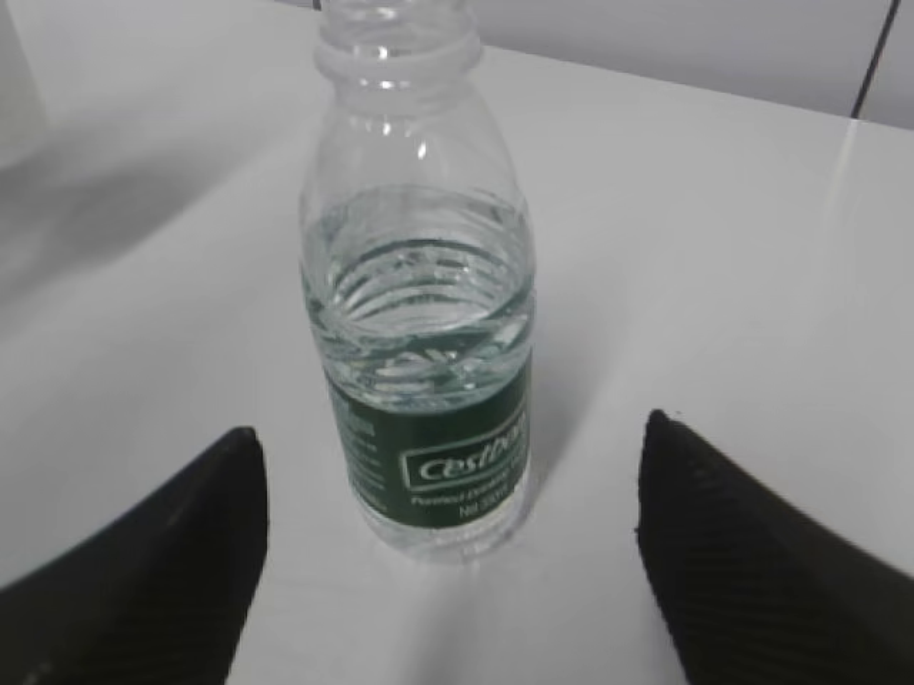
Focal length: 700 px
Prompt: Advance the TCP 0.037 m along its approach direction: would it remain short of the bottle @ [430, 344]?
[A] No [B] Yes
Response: [B] Yes

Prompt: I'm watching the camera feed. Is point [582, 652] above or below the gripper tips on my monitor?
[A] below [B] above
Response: [A] below

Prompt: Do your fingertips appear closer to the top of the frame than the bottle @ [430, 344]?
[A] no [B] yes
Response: [A] no

